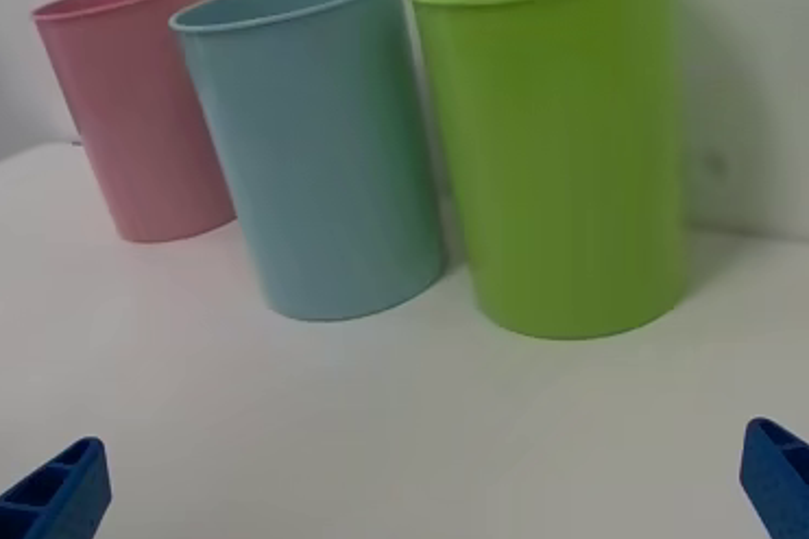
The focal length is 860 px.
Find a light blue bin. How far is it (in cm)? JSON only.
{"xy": [315, 121], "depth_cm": 55.7}
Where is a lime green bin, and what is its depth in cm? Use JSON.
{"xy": [554, 101], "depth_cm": 47.4}
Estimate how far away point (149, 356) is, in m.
0.62
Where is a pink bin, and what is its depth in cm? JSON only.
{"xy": [134, 101], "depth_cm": 75.3}
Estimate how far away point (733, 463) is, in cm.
42.4
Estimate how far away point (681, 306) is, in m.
0.56
